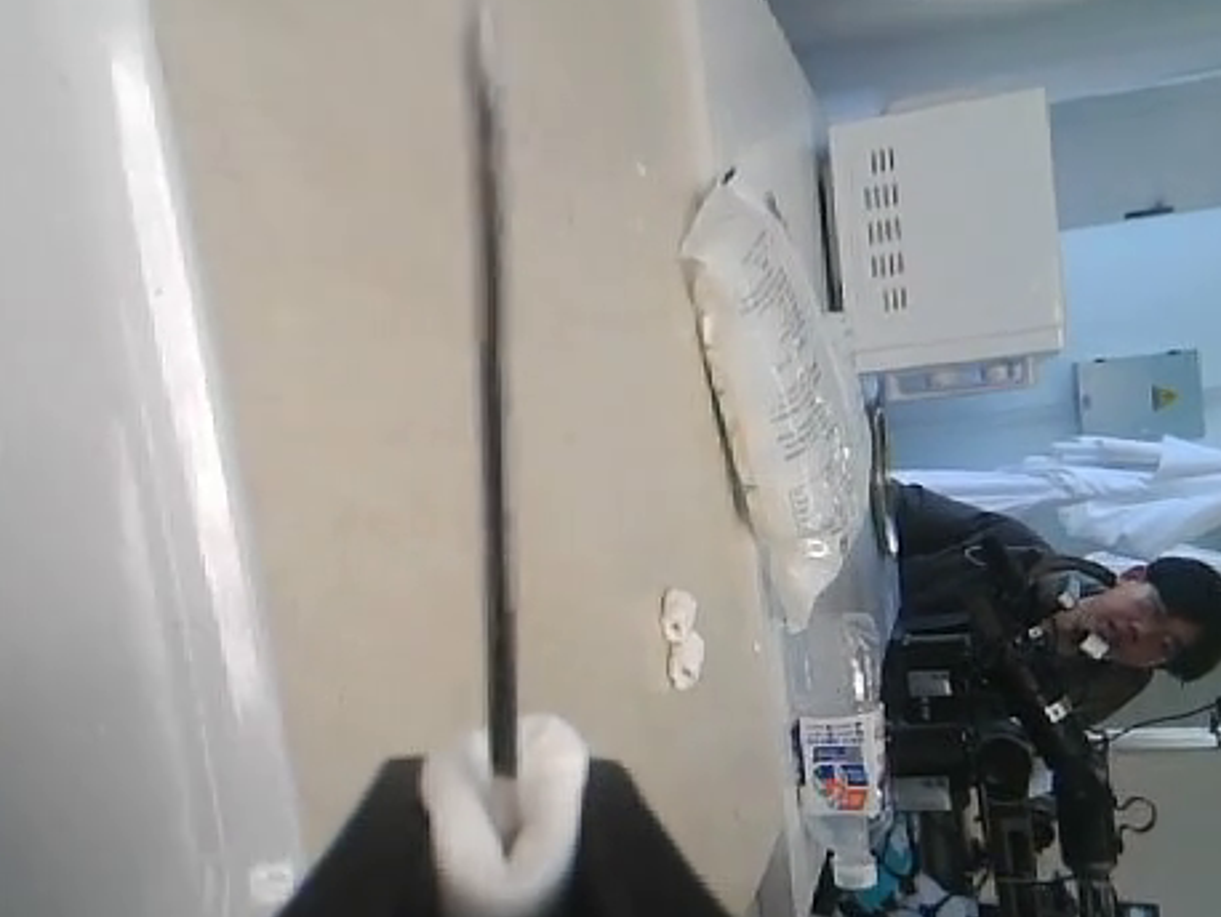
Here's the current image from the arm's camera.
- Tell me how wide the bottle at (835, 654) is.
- about 2.3 inches
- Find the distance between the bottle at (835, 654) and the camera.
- about 36.5 inches
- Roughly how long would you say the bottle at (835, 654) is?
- about 8.0 inches
